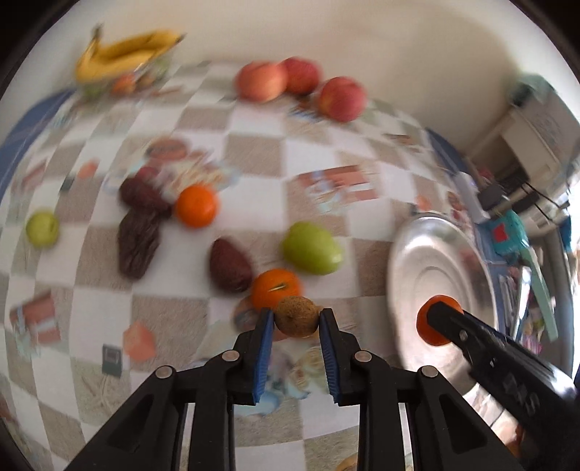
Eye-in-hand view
Operator: Sweeping your eyes across the image from left to right, which do you reach first, the green fruit at (x=309, y=246) or the dark wrinkled date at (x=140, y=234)?
Robot: the dark wrinkled date
Operator: If a vertical line swept across the image from left to right, which would it hit last: the dark wrinkled date or the green fruit at (x=309, y=246)?
Robot: the green fruit
